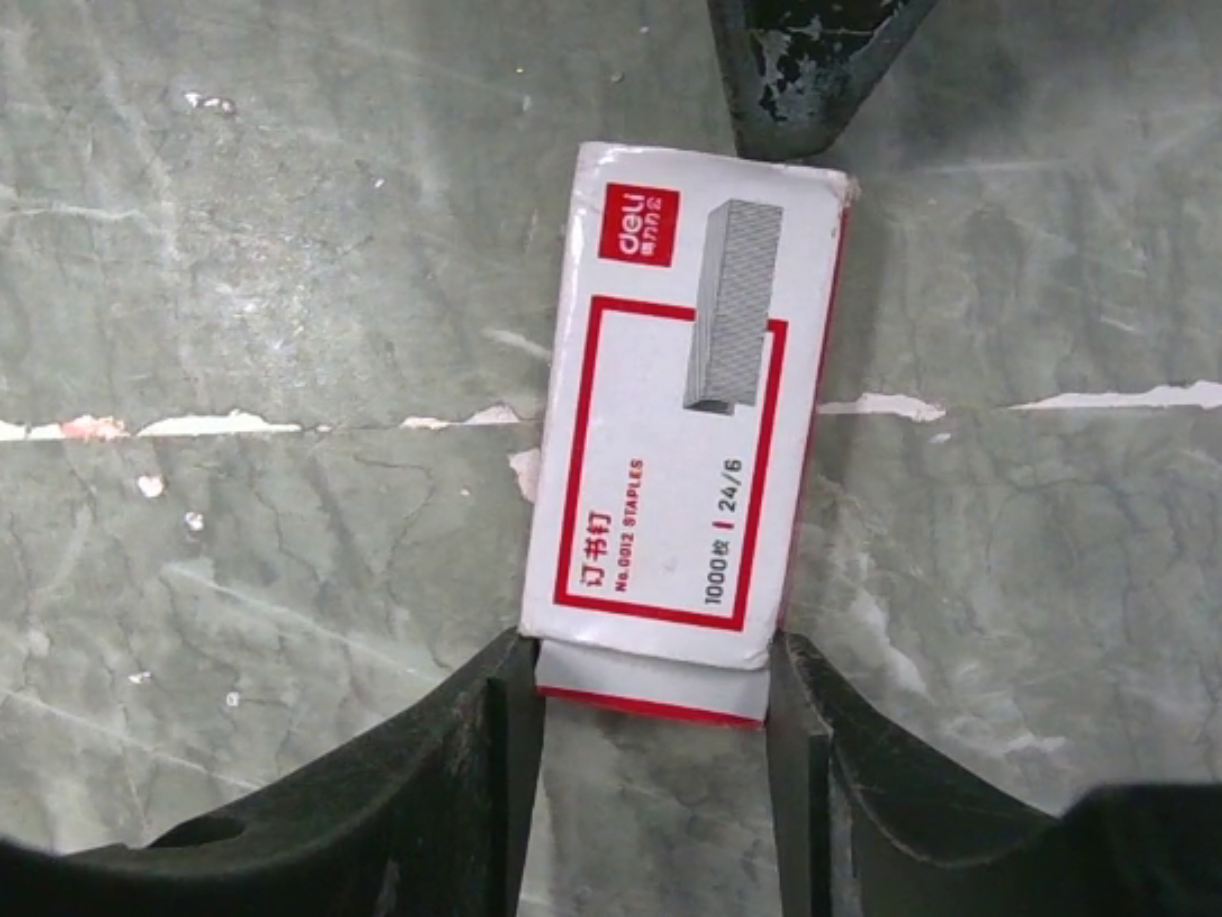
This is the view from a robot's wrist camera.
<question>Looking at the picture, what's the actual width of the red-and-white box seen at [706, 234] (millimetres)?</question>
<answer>37 mm</answer>
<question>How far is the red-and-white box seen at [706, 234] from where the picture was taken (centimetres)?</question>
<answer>13.2 cm</answer>
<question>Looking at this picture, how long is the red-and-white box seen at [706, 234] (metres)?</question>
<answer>0.079 m</answer>
